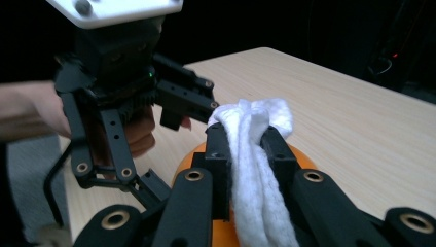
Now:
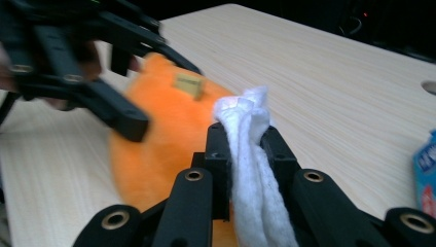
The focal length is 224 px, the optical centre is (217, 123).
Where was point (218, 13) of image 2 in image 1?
[253, 56]
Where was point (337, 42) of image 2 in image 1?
[371, 91]
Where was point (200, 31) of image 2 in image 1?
[236, 73]
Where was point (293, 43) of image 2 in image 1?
[327, 90]
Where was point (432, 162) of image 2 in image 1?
out of view
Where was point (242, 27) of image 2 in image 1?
[276, 71]
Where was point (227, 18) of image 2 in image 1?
[262, 61]
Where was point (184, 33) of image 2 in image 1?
[222, 75]
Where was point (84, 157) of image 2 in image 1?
hidden
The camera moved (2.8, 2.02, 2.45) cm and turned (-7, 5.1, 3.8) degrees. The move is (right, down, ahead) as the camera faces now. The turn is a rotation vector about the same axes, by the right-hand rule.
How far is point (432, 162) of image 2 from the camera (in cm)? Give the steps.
Same point in image 1: out of view, so can't triangulate
Estimated depth ≈ 19.1 cm
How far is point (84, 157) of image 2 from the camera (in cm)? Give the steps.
Same point in image 1: hidden, so can't triangulate
Estimated depth ≈ 24.1 cm
